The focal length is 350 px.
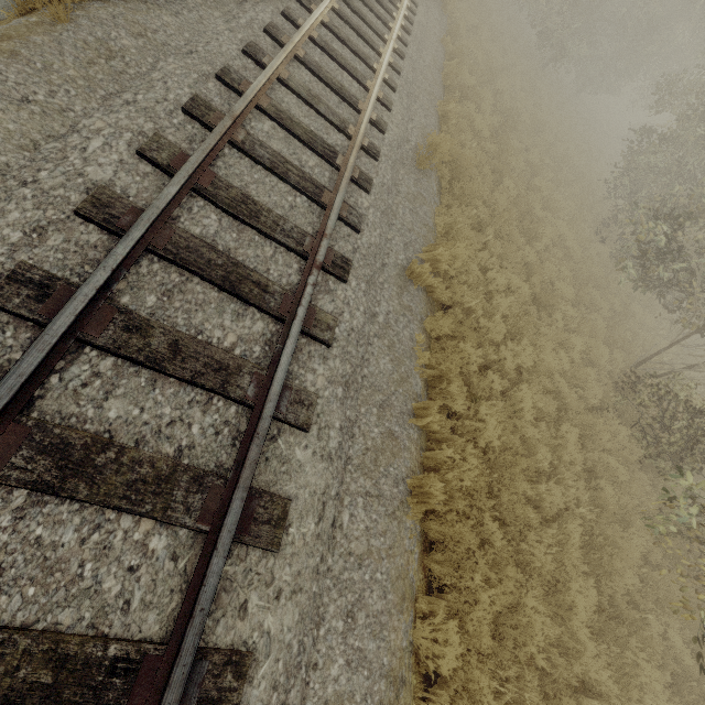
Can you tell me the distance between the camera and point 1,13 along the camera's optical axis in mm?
4121

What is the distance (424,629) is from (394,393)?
7.99 feet

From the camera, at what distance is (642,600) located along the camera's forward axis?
235 inches

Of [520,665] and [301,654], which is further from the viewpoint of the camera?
[520,665]

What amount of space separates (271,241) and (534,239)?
894 cm

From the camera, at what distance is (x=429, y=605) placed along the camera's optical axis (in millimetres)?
3695

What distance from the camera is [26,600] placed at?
1951 millimetres

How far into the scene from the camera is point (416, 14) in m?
11.3

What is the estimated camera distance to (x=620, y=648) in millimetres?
5305

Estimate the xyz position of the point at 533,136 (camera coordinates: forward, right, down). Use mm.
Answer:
(14820, 7619, -9101)

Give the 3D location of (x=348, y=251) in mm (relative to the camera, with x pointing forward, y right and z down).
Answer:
(4695, -51, -1343)

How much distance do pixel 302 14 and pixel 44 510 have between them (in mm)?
8741

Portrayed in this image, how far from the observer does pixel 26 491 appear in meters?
2.12

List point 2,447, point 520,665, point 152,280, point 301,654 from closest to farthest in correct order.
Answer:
1. point 2,447
2. point 301,654
3. point 152,280
4. point 520,665

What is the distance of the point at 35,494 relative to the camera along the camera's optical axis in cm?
213

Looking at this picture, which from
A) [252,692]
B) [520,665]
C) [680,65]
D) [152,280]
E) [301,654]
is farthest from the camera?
[680,65]

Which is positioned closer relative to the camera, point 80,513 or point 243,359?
point 80,513

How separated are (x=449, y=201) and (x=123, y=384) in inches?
307

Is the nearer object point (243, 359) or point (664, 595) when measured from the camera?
point (243, 359)

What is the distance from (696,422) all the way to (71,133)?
11.6 metres

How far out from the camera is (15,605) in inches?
75.7

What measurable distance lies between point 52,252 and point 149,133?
5.85ft

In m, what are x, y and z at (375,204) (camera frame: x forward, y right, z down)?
(5.53, 0.35, -2.32)
